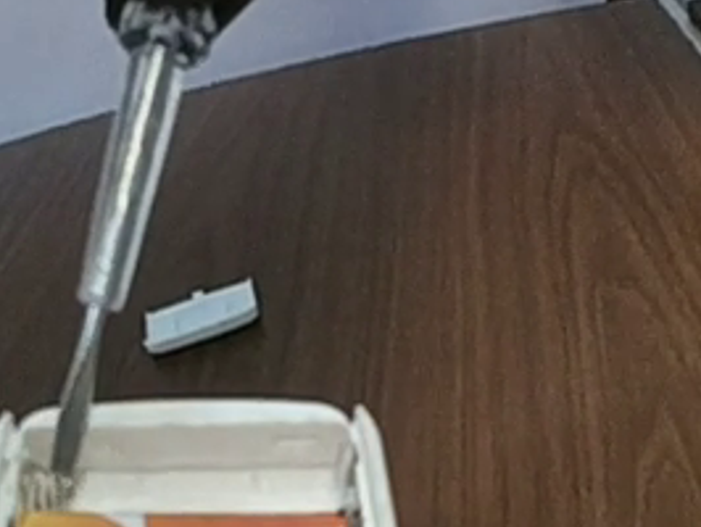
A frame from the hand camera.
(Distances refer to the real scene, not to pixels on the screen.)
spatial distance the spot at x=554, y=159 to the spot at x=375, y=69	195 millimeters
the spot at x=362, y=30 camera range	673 millimeters
camera-to-spot at x=554, y=159 distance	419 millimeters
camera range to the spot at x=333, y=88	569 millimeters
